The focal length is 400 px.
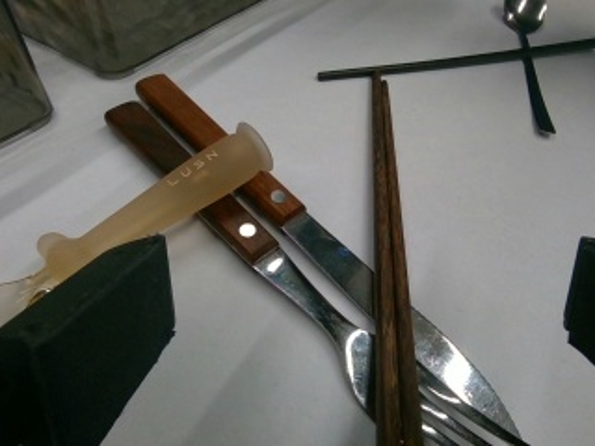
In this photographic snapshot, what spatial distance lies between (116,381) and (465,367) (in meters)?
0.11

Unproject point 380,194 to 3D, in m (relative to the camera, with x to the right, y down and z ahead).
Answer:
(0.035, -0.012, 0.169)

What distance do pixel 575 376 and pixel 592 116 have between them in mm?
183

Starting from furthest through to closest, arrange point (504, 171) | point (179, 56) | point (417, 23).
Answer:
point (417, 23), point (179, 56), point (504, 171)

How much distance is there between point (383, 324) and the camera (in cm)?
12.8

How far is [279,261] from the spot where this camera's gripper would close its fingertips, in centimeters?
4.2

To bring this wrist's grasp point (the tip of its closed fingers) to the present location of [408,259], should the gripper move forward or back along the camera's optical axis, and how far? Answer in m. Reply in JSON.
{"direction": "forward", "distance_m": 0.044}

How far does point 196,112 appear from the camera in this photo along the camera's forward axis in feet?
0.58

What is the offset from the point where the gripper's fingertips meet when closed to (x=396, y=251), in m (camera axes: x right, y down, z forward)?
(0.017, 0.004, 0.038)

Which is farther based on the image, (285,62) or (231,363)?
(285,62)

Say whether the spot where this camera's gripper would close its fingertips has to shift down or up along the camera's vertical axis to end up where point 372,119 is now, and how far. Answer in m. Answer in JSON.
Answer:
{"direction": "up", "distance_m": 0.059}

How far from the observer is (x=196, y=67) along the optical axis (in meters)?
0.22

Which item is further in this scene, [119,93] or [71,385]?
[119,93]

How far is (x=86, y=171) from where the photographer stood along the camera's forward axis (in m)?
0.17

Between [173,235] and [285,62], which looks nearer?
[173,235]

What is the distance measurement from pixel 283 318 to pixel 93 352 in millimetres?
78

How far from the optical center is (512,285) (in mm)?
152

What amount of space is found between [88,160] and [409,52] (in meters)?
0.20

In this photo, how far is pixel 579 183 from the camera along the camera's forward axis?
19.4cm

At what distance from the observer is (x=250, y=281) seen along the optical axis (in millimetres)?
143

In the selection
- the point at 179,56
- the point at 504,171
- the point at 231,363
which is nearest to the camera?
the point at 231,363

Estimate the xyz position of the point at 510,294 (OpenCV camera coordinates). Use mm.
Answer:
(82, 28, 149)

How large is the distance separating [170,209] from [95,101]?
94 millimetres

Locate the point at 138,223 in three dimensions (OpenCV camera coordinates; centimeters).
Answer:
(-5.1, 0.0, 13.3)

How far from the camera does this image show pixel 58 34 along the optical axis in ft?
0.66

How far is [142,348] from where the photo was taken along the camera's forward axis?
0.07m
